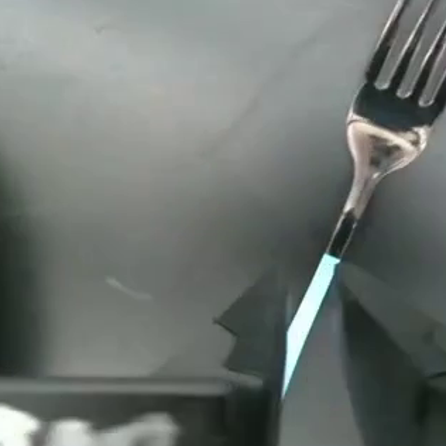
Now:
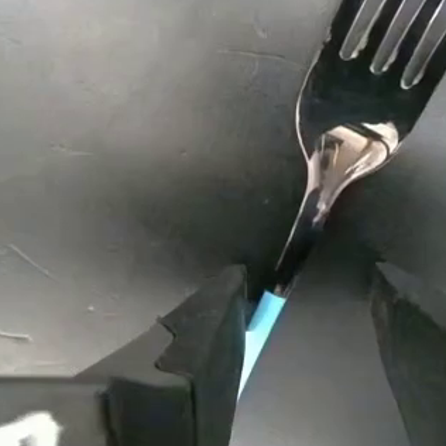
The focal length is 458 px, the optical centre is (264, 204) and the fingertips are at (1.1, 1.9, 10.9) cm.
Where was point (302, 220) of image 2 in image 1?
[351, 202]
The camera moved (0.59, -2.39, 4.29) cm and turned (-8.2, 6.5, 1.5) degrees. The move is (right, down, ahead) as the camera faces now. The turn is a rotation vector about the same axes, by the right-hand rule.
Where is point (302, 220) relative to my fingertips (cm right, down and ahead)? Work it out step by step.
In image 1: (351, 202)
Lens distortion: small
Corrected for the turn = (351, 202) rotated by (8.2, -6.5, -1.5) degrees = (298, 135)
Disparity in y = 135 - 220 = -85 px
Pixels from centre = 135 - 204 = -69 px
Depth = (focal length * move down - pixels from centre * move ahead) / disparity = (458 * (-2.39) - (-69) * 4.29) / (-85) = (-1094.62 - (-296.01)) / (-85) = -798.61 / (-85) = 9.4 cm
Right of the camera = (x - centre x) * depth / focal length = (302 - 264) * 9.4 / 458 = 0.8 cm
Down from the camera = (y - centre y) * depth / focal length = (220 - 204) * 9.4 / 458 = 0.3 cm
From the fingertips = (right, down, depth) - fingertips = (0.8, 0.3, 9.4) - (1.1, 1.9, 10.9) = (-0.3, -1.6, -1.5) cm
Between the fingers? no
